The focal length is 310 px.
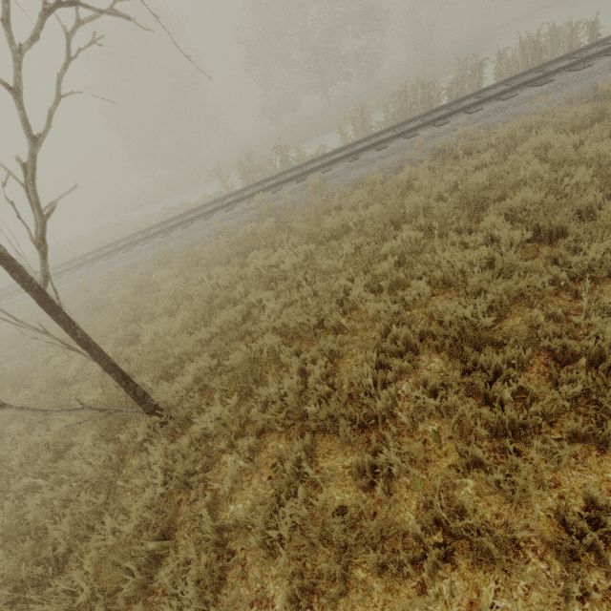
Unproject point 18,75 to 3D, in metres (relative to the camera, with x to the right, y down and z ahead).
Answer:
(-2.69, -2.15, 2.87)

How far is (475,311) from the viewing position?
3.71 meters

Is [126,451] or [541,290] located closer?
[541,290]

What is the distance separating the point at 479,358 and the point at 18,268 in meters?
5.06

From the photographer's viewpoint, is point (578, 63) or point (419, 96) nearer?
point (578, 63)

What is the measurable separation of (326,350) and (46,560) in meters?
3.99

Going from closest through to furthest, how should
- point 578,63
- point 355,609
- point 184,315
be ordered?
point 355,609 < point 184,315 < point 578,63

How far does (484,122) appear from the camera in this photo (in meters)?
9.02

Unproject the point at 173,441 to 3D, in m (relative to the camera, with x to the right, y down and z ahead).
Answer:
(-1.96, 2.01, 4.52)

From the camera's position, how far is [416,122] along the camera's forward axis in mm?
11570

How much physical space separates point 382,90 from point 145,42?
23.0 metres

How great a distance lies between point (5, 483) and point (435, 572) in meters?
6.33

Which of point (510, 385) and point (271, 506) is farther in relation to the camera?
point (510, 385)

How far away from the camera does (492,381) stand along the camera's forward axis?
332 cm

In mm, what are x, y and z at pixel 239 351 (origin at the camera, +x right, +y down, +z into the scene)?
(-1071, 747, 4930)

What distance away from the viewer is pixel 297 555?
286cm

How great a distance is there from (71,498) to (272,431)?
2.91m

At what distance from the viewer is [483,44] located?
89.6ft

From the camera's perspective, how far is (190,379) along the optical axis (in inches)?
187

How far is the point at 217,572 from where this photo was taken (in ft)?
9.32

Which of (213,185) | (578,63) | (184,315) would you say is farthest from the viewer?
(213,185)

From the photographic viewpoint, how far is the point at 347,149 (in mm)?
12094

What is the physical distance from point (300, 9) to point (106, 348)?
34.1 m
